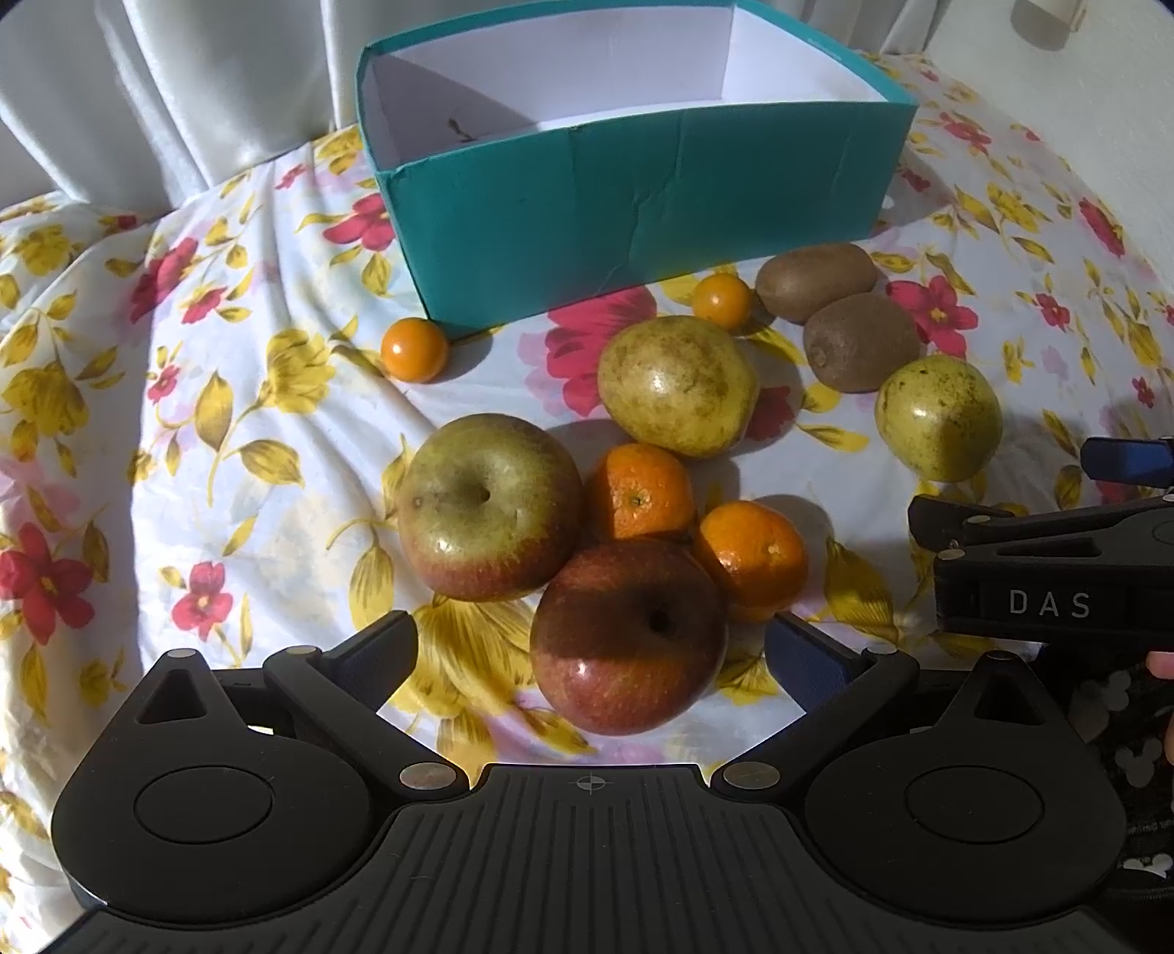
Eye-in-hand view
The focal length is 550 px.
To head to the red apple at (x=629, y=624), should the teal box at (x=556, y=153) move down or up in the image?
Down.
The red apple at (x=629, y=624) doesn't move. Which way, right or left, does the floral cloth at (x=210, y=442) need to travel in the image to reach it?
Right.
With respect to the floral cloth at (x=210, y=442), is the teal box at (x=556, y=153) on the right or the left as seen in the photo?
Right.
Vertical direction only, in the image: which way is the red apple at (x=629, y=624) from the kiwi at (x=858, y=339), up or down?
Down.
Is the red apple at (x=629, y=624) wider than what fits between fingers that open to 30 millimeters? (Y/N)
Y.
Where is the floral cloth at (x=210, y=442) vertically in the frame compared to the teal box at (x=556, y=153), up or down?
Down.
